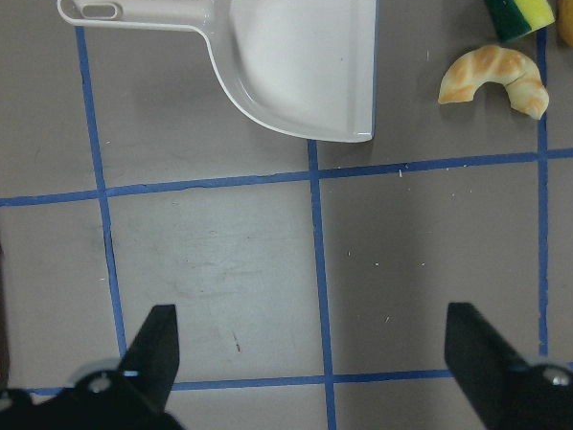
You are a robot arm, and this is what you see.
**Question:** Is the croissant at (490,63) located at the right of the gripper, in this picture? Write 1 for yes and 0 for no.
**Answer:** 1

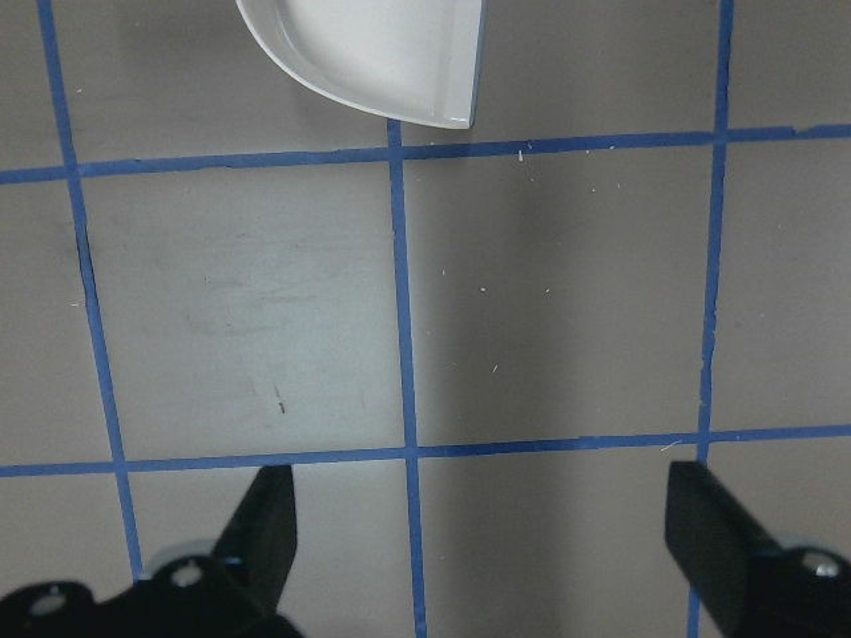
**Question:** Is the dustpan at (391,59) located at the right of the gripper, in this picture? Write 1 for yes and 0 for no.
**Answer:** 0

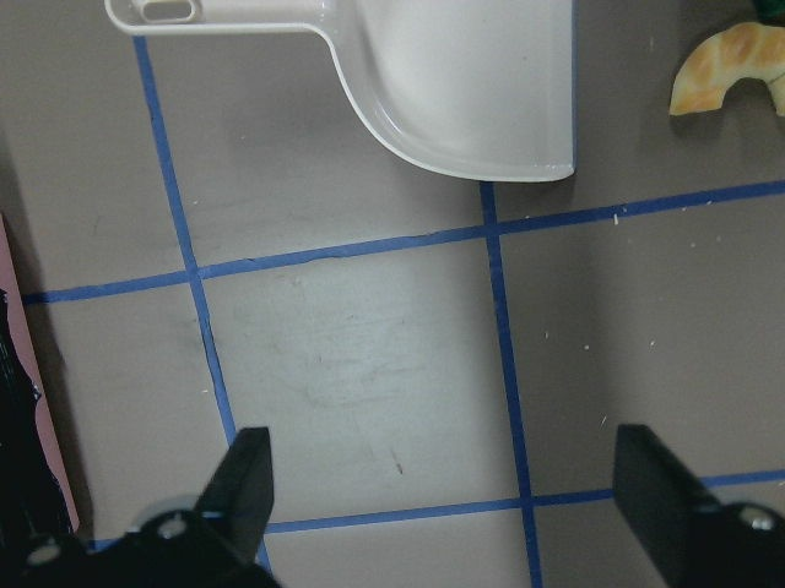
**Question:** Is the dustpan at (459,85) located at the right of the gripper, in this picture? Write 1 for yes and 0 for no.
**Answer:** 1

